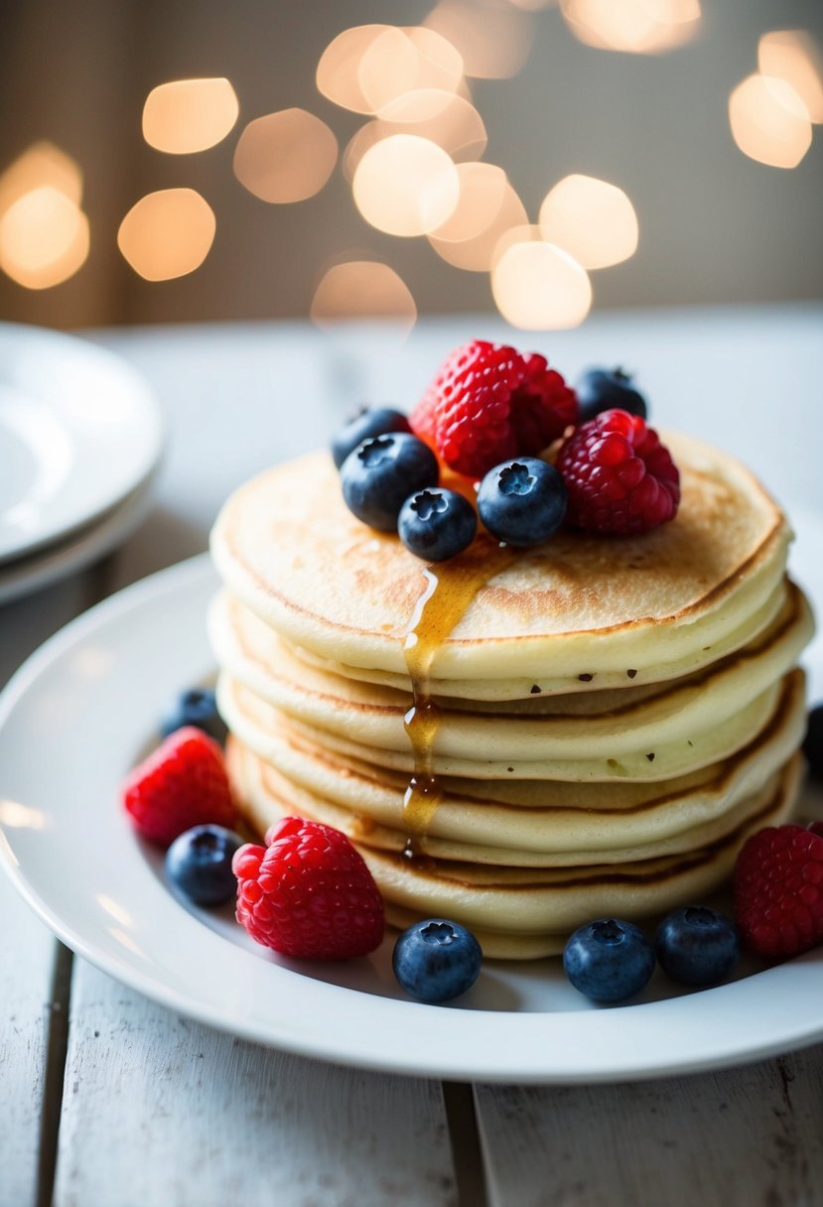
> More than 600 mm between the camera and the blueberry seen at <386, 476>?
No.
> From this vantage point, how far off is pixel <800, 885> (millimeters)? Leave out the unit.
314
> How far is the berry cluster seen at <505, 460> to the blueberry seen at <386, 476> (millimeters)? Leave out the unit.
22
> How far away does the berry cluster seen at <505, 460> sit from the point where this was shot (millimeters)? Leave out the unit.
342
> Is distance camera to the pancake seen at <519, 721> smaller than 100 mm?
No.
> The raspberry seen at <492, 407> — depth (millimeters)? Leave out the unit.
338
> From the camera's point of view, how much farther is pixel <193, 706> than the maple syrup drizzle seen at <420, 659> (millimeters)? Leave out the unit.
64
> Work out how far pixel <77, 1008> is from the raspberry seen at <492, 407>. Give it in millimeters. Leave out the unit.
127
